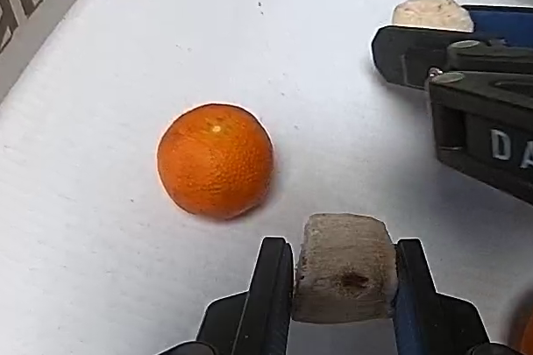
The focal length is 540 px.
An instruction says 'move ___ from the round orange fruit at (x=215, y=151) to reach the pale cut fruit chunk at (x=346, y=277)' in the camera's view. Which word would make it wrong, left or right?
left
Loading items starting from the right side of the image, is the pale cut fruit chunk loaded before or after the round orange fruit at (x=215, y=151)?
before
